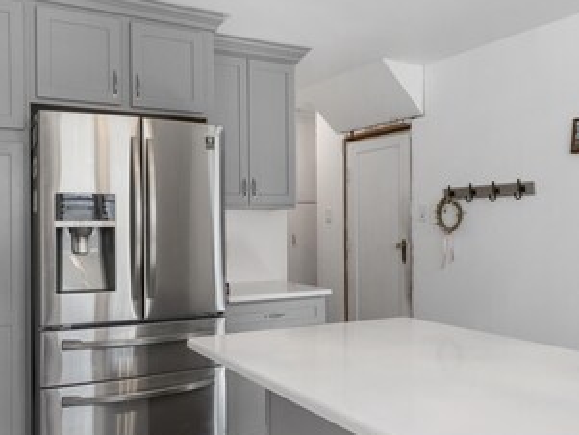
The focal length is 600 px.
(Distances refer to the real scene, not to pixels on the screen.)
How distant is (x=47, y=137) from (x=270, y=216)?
1.87 m

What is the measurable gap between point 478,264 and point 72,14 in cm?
278

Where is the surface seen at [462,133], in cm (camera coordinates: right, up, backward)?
(117, 56, -406)

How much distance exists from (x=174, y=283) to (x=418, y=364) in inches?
59.0

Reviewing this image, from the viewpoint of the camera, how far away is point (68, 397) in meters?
2.60

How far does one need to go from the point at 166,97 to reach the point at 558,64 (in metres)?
2.20

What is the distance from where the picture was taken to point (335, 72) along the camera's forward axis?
15.3ft

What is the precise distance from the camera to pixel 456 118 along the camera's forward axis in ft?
13.5

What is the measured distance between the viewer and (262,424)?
3416mm

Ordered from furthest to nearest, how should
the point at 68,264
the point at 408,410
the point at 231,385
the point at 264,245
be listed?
1. the point at 264,245
2. the point at 231,385
3. the point at 68,264
4. the point at 408,410

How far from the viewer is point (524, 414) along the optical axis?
1.18 m

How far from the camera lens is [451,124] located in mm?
4155

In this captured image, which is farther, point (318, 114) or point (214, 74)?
point (318, 114)

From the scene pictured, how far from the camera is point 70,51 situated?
2884 mm

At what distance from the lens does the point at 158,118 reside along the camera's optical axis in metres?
2.96

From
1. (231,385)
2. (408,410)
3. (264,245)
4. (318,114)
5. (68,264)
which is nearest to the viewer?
(408,410)

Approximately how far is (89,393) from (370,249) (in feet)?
9.88

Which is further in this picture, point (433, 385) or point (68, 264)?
point (68, 264)

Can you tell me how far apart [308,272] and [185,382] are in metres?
3.20

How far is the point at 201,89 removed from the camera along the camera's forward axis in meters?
3.25

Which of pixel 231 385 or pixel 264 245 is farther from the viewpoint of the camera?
pixel 264 245

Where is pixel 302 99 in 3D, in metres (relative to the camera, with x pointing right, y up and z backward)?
(0.12, 1.05, -5.38)

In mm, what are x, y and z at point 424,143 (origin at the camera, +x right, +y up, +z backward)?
(980, 536, -4383)
